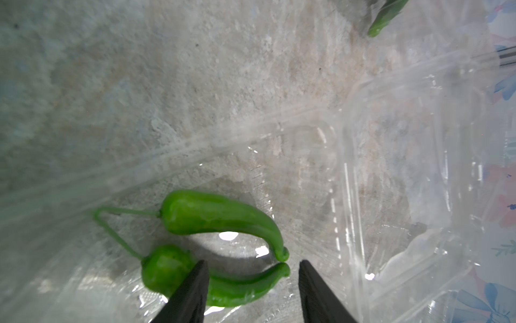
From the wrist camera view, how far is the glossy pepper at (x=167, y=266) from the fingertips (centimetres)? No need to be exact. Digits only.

4

